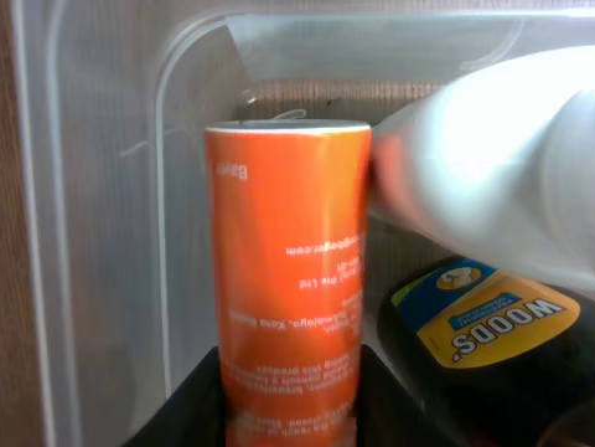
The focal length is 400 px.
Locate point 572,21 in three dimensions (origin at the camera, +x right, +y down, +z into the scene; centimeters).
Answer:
(9.9, -7.3, 14.4)

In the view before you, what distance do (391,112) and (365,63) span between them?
0.020m

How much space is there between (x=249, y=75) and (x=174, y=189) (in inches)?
2.01

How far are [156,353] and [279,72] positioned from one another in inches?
4.75

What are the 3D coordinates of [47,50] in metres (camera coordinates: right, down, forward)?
(-0.091, -0.063, 0.145)

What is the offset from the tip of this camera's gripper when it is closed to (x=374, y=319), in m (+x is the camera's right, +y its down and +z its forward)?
(0.031, 0.003, 0.061)

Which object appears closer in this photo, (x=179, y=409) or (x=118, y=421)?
(x=179, y=409)

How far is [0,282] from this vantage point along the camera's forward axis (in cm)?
15.9

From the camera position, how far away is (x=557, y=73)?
0.062 meters

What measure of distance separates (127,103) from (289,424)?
5.06 inches

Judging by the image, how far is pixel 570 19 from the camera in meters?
0.144

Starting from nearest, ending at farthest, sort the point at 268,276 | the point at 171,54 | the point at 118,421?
the point at 268,276 < the point at 171,54 < the point at 118,421

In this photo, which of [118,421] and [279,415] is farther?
[118,421]

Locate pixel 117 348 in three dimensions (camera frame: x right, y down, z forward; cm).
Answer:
(-7.4, 5.1, 16.4)

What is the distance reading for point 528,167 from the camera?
6.2cm

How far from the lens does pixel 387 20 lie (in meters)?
0.144

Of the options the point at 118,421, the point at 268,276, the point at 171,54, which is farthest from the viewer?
the point at 118,421

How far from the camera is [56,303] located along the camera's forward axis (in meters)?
0.161

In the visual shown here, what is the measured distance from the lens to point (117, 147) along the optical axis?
15.1 cm

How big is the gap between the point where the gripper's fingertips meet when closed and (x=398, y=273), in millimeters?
74

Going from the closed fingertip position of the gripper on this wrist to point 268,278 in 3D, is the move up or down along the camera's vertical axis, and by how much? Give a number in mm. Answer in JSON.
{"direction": "up", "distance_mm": 26}

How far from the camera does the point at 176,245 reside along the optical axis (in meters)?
0.157

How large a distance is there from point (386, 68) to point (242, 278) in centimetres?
11.5

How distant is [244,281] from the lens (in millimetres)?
61

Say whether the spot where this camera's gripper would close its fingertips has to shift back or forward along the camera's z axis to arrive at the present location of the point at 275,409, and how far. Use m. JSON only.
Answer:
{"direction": "back", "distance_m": 0.028}

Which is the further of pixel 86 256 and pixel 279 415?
pixel 86 256

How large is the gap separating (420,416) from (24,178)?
0.527ft
